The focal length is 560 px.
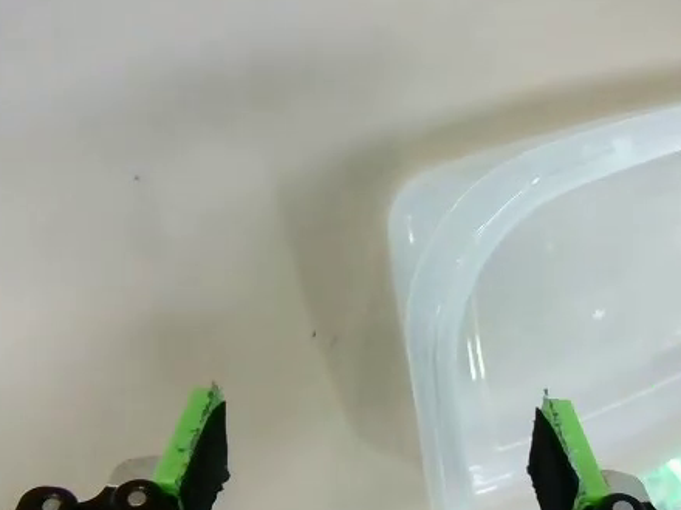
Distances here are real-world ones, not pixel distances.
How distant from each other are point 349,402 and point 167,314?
80 millimetres

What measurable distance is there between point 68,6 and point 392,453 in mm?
217

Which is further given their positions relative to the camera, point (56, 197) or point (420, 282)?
point (420, 282)

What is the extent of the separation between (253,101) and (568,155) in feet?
0.406

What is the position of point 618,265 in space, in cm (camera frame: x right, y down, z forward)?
(12.4, 0.4, 23.0)

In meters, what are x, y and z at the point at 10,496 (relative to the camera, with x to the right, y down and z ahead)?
(-0.149, 0.107, 0.204)

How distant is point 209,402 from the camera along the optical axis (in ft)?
0.415

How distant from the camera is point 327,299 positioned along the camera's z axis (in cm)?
20.7

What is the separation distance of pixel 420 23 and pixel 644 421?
23.4 cm

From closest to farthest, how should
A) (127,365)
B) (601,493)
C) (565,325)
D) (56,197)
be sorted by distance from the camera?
(601,493) → (56,197) → (127,365) → (565,325)

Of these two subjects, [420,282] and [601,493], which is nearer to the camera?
[601,493]

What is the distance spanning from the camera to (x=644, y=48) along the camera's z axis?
0.204 metres

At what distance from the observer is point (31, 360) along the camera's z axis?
19.1cm

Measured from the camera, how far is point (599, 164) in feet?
0.700

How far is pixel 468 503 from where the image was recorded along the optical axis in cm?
25.2

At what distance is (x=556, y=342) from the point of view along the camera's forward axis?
235mm

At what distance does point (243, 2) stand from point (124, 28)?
0.133ft

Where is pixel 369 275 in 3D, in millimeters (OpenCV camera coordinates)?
(11, 8, 208)

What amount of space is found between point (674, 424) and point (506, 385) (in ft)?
0.424

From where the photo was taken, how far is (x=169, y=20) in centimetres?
16.9

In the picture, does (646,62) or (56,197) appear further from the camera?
(646,62)

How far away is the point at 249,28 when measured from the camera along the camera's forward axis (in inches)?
6.88

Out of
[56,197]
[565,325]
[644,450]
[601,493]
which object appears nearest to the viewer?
[601,493]
